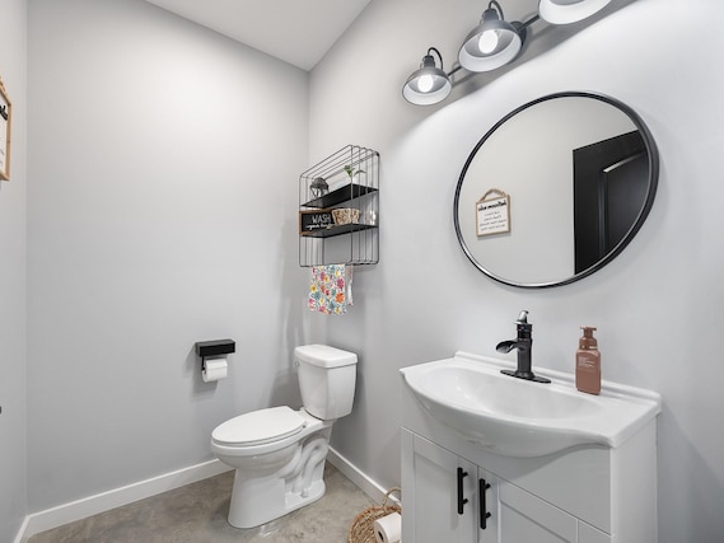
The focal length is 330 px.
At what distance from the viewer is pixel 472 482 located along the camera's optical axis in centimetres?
97

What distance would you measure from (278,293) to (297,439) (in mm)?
969

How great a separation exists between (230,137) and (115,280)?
1.09 m

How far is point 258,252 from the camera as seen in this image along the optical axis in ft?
7.25

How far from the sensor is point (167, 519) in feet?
5.40

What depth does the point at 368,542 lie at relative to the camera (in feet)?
4.89

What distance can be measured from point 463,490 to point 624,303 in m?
0.72

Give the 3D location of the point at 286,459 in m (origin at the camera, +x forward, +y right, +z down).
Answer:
(1.66, -0.38, 0.95)

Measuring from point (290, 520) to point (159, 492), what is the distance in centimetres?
82

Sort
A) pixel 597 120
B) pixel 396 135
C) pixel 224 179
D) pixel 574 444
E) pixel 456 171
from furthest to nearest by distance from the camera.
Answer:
pixel 224 179 → pixel 396 135 → pixel 456 171 → pixel 597 120 → pixel 574 444

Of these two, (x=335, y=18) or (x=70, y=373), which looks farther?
(x=335, y=18)

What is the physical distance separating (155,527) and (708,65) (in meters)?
2.67

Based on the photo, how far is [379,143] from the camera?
6.06ft

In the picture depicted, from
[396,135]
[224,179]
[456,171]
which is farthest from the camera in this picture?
[224,179]

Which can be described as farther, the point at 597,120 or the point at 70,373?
the point at 70,373

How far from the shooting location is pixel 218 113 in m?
2.07

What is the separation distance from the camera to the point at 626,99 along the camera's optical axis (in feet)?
3.21

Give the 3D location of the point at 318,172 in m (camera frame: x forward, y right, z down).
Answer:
(2.37, -0.32, -0.71)

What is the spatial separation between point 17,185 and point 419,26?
1.96 m

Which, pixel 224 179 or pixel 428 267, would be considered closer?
pixel 428 267

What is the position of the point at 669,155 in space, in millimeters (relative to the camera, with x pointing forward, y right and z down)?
(901, 816, -308)

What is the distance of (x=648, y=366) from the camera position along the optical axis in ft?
3.05

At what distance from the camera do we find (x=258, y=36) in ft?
6.93
